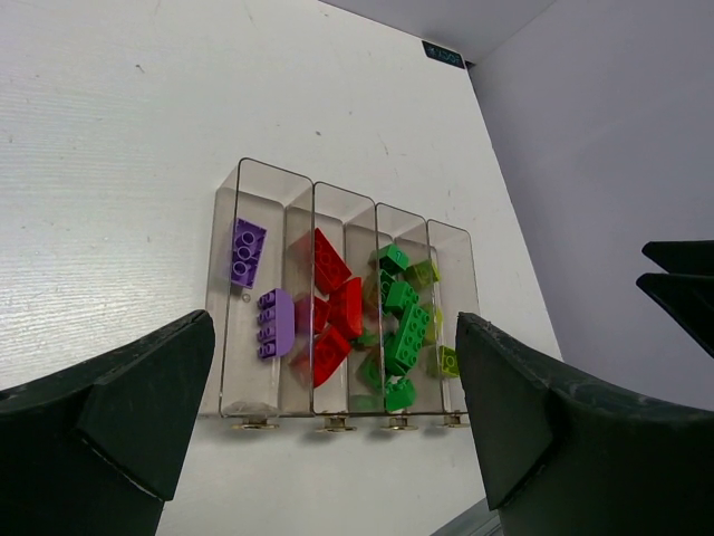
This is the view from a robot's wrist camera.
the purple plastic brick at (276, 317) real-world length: 6 centimeters.
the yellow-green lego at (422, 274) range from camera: 52 centimeters.
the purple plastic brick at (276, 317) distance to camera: 40 centimeters.
